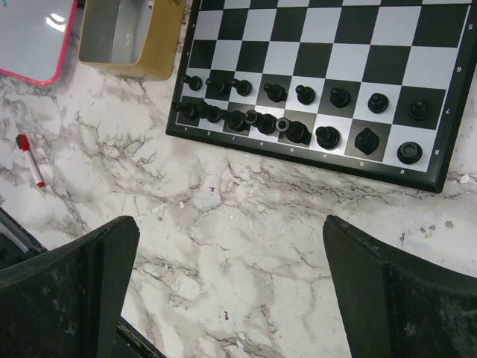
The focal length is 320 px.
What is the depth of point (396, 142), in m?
0.260
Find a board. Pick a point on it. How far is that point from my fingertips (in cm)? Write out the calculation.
Where the fingertips would meet: at (228, 222), depth ~ 14.9 cm
Board: at (390, 48), depth ~ 26.4 cm
Forward = object depth - fingertip depth = 26.4 - 14.9 = 11.5 cm
Right of the fingertips ~ 12.9 cm
Down from the fingertips ~ -12.8 cm
Total distance = sqrt(forward**2 + right**2 + down**2) = sqrt(11.5**2 + 12.9**2 + (-12.8)**2) = 21.5 cm
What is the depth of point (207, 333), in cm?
36.0
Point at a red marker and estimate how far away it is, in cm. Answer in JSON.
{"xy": [21, 139], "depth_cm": 53.7}
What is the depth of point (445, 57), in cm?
24.5
